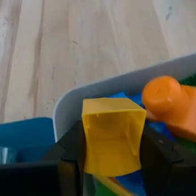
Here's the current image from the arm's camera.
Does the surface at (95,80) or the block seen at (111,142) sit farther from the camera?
surface at (95,80)
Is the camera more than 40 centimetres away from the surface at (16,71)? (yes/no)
no
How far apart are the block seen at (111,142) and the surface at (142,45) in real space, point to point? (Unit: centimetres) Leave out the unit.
19.2
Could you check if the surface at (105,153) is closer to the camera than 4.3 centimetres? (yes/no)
no
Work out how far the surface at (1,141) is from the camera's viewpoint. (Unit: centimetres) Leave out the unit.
19.2
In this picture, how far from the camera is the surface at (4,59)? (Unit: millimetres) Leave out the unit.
279
